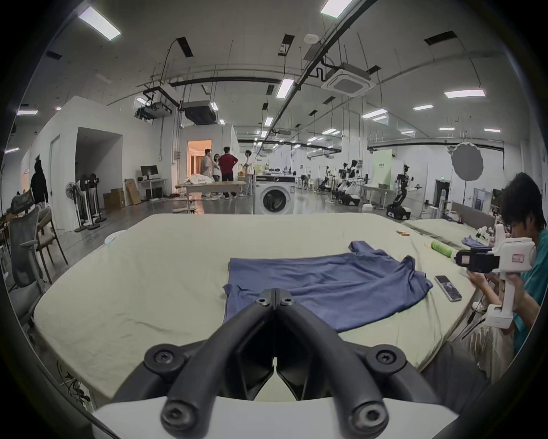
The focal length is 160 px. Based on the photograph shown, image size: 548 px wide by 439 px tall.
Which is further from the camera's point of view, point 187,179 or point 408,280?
point 187,179

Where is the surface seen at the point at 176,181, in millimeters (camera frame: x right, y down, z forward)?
(-4227, -1634, 6047)

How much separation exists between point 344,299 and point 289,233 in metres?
0.515

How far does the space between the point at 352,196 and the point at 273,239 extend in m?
5.093

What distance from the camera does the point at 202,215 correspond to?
3.645ft

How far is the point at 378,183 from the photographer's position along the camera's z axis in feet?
16.557

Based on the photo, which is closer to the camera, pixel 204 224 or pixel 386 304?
pixel 386 304

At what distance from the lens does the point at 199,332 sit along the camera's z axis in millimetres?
257

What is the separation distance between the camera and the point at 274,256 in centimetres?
61.1

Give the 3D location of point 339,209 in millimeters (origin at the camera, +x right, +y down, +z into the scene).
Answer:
(1877, -295, 4457)

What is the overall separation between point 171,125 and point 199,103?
5.500 ft

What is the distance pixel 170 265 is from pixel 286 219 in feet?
2.570

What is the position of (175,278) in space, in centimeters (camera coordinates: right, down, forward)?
(-30.0, 17.9, 41.3)

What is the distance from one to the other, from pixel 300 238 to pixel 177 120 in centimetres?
751.1

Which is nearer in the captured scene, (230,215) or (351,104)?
(230,215)

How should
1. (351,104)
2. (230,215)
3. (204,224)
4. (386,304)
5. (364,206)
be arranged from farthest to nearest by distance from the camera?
(351,104) > (364,206) > (230,215) > (204,224) > (386,304)

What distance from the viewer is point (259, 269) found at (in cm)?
50.1

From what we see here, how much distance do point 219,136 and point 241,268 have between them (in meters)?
7.279

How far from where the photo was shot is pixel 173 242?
0.645m

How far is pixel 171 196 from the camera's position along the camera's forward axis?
18.043 ft

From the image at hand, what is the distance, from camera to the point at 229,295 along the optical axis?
374mm

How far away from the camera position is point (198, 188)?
6.833 ft

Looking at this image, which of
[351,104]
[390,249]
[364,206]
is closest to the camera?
[390,249]
